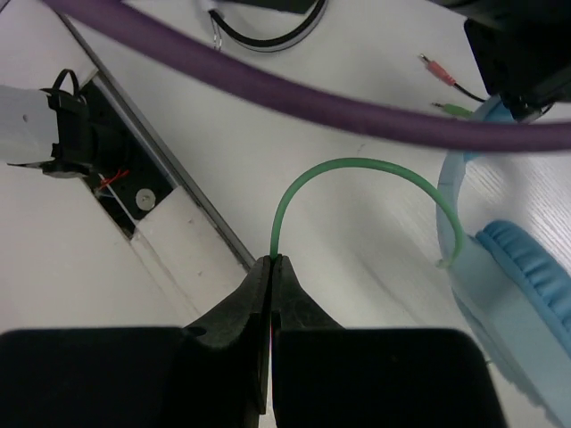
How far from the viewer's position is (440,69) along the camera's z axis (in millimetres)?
372

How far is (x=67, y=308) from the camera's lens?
0.53 m

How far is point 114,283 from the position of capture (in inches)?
19.89

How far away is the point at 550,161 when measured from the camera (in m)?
0.36

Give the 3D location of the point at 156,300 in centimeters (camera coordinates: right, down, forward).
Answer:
(-18.2, 11.6, 48.8)

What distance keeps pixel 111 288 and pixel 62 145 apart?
23.6cm

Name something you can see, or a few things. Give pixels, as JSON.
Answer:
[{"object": "thin green cable", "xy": [357, 164]}]

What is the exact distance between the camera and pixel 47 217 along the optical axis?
52.9 cm

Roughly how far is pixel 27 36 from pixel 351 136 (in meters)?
0.50

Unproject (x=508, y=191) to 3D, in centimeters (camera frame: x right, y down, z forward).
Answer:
(23.2, -2.7, 36.7)

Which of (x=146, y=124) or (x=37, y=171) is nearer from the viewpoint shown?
(x=146, y=124)

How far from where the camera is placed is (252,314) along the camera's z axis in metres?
0.09

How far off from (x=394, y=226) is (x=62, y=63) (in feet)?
1.67

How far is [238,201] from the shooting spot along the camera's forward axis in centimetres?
44.8

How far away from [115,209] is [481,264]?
47.0 centimetres

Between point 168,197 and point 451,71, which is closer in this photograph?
point 451,71

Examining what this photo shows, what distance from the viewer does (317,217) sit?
42.3 centimetres

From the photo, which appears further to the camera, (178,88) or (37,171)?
(37,171)
